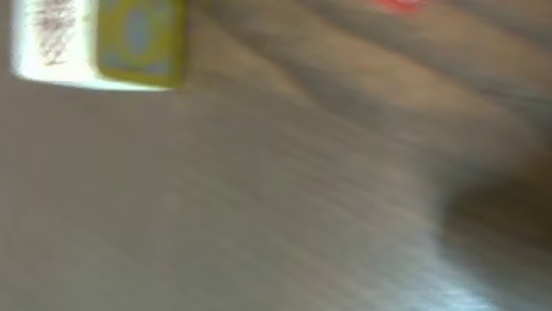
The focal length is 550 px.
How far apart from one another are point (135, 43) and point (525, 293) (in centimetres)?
12.3

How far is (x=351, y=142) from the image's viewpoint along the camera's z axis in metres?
0.140

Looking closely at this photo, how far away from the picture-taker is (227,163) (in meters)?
0.165

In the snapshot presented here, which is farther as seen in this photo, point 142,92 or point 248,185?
point 142,92

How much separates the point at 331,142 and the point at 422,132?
1.01 inches

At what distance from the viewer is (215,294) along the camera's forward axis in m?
0.167

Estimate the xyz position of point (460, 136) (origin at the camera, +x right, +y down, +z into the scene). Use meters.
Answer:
(0.043, -0.005, 0.123)

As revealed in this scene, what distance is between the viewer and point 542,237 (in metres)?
0.112

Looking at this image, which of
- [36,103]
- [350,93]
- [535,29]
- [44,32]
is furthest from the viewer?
[36,103]

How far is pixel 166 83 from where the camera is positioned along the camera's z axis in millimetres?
173

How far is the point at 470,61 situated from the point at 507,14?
0.043 ft

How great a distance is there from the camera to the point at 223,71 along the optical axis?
166 millimetres

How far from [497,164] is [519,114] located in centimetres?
1.2

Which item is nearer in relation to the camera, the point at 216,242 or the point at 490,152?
the point at 490,152

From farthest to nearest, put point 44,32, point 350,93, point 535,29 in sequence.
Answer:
point 44,32 > point 350,93 > point 535,29

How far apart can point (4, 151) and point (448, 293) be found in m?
0.182

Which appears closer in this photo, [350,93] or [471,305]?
[471,305]

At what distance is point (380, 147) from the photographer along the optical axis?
0.136 metres

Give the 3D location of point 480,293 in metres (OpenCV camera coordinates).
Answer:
(0.047, 0.032, 0.120)

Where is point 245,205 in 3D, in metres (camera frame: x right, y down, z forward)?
(-0.008, 0.014, 0.161)

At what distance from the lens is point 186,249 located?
6.86 inches

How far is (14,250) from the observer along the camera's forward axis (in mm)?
227

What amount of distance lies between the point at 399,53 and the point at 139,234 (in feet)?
0.342
